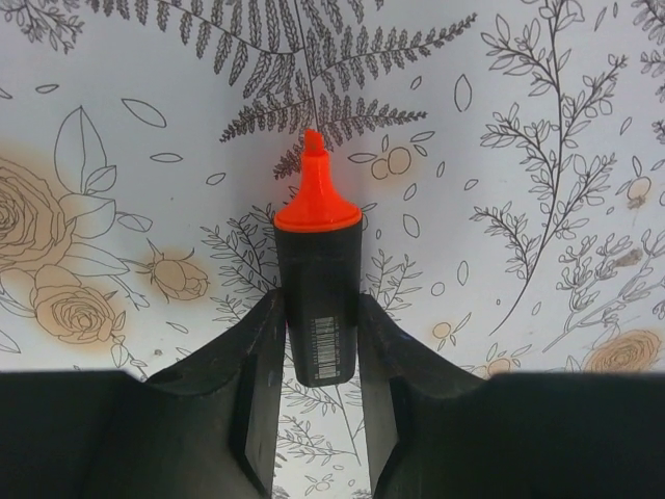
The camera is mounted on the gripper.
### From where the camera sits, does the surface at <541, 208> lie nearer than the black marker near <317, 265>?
No.

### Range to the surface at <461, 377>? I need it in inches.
About 2.9 inches.

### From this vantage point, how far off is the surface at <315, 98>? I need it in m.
About 0.117 meters.

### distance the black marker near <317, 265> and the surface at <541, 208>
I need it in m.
About 0.086 meters.

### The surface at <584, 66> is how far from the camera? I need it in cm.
About 12.3 centimeters.

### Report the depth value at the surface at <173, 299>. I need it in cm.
About 14.5 centimeters.

